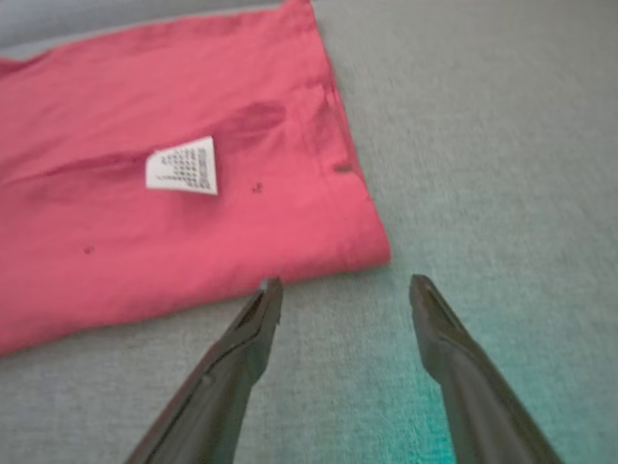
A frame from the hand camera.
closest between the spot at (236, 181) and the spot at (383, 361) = spot at (383, 361)
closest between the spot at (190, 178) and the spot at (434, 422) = spot at (434, 422)
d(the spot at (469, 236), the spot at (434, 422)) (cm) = 7.4
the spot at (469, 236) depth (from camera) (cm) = 13.2
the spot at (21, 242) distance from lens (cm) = 14.3
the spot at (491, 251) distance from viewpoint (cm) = 12.8
